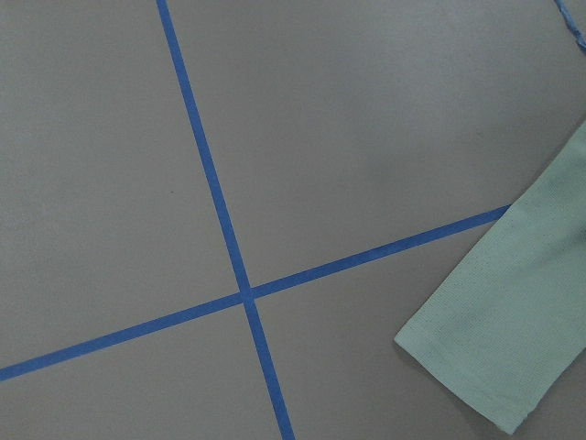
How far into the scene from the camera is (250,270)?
14.95 inches

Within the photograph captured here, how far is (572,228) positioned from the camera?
38.5cm

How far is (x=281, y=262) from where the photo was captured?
0.381m

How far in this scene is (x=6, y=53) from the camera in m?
0.430

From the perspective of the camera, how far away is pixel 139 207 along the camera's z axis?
1.287 feet

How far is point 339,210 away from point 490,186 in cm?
14.4

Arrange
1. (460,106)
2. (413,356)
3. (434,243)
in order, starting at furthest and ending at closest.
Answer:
(460,106), (434,243), (413,356)

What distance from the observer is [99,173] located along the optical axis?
1.312 feet

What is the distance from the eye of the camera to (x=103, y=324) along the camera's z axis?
36.8cm

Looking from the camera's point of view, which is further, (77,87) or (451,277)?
(77,87)

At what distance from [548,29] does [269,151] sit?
0.318m

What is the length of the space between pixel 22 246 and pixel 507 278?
434 millimetres

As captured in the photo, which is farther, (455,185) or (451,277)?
(455,185)

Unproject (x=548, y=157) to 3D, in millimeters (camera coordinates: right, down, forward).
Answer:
(243, -62, 406)

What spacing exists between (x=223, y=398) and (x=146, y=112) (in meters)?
0.274

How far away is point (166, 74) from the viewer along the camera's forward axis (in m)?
0.425

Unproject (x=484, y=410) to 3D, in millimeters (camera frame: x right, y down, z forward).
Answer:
(156, 152, 345)

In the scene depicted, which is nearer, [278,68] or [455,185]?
[455,185]

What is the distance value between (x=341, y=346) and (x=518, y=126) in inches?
10.73

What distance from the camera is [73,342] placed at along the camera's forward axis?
36.4 cm

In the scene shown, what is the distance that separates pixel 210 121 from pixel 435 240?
24.0 centimetres

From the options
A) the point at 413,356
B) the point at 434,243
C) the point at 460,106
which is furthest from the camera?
the point at 460,106

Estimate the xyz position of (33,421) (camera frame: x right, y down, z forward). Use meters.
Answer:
(-0.215, 0.164, 0.349)
